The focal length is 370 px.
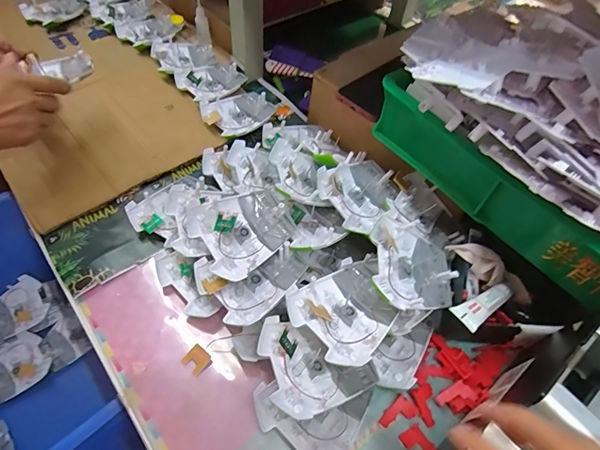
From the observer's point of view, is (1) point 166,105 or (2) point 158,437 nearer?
(2) point 158,437

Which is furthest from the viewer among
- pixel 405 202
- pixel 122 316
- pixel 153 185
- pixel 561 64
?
pixel 153 185

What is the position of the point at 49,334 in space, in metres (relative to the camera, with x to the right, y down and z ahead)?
(-0.465, 0.203, 0.682)

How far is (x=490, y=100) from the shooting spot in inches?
12.09

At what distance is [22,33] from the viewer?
712 millimetres

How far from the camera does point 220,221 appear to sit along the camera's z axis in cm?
42.0

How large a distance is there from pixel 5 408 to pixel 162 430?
454 millimetres

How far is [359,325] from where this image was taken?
0.37m

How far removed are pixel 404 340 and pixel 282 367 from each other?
14.8 cm

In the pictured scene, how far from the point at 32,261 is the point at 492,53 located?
2.540 ft

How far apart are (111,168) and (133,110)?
12.0 centimetres

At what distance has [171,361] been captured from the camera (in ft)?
1.29

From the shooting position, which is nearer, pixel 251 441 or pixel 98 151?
pixel 251 441

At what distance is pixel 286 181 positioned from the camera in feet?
1.51

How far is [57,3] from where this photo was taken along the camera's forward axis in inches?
30.47

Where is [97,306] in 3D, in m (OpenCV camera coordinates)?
(-0.233, 0.094, 0.424)

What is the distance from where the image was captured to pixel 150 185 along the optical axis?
52.9 centimetres

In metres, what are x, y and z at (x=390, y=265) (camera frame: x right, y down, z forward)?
(0.092, 0.041, 0.375)

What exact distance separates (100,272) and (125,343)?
0.10m

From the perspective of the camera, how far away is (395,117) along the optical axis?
42.3 cm

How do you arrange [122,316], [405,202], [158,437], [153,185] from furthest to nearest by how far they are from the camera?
[153,185], [405,202], [122,316], [158,437]

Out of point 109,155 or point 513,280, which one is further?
point 109,155

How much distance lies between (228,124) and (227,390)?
39.4cm
